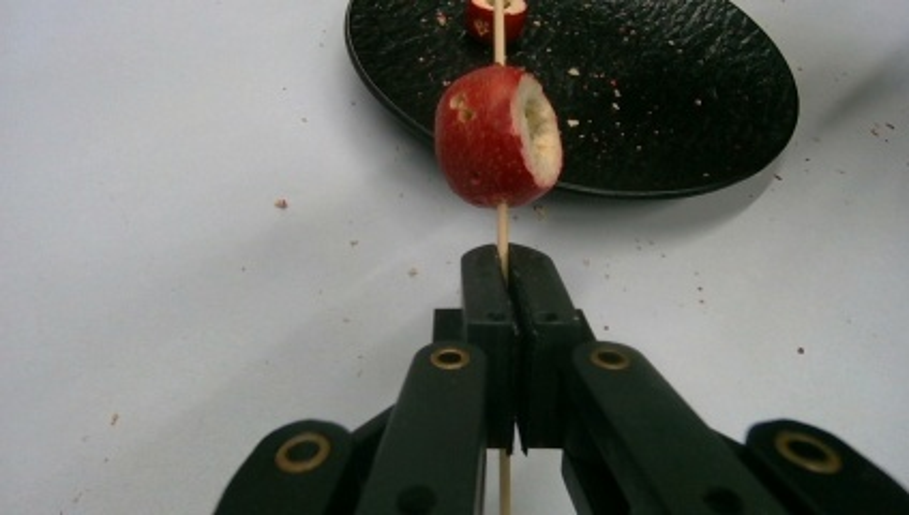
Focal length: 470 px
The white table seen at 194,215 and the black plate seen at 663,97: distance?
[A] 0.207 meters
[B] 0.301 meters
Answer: A
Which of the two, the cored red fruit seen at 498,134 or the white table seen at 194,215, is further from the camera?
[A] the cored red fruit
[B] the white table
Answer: B
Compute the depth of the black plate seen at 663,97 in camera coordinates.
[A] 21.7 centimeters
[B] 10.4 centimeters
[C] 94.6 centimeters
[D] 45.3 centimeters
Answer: A
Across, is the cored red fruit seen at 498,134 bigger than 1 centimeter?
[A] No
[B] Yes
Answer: B
